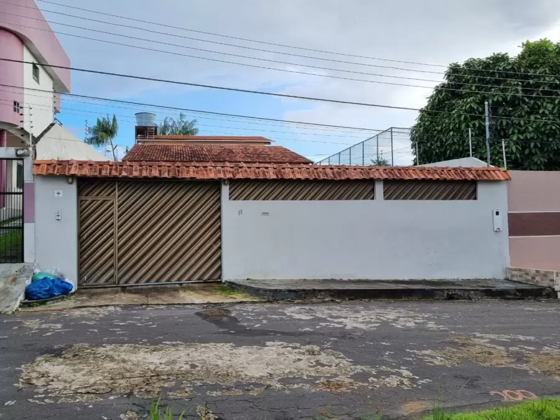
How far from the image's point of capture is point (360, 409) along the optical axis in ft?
12.1

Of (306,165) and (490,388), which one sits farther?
(306,165)

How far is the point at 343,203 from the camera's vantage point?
10.8m

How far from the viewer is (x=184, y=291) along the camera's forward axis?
30.2 ft

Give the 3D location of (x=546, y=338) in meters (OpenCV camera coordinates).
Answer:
(3.95, 1.91, 6.27)

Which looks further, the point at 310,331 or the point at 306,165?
the point at 306,165

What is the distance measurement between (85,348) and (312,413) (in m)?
3.05

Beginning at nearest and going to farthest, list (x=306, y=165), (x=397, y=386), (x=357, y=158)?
1. (x=397, y=386)
2. (x=306, y=165)
3. (x=357, y=158)

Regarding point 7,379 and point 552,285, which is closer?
point 7,379

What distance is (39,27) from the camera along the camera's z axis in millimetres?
19578

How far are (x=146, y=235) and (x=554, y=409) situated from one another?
832cm

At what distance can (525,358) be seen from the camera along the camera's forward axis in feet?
17.2

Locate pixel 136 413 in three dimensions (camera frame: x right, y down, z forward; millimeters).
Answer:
(-1170, 1659, 3449)

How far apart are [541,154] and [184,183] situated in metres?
17.2

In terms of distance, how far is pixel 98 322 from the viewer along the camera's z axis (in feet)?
21.3

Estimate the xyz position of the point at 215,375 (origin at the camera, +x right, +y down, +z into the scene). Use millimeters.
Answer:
(-660, 1695, 4332)

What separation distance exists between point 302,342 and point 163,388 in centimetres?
216

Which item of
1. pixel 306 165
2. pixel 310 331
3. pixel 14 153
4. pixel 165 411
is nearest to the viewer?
pixel 165 411

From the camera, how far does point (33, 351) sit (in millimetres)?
4988

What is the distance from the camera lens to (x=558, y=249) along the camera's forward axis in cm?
1221

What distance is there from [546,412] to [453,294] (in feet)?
21.4

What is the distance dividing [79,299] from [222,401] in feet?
18.5

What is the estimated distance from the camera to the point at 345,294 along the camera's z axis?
9.15m
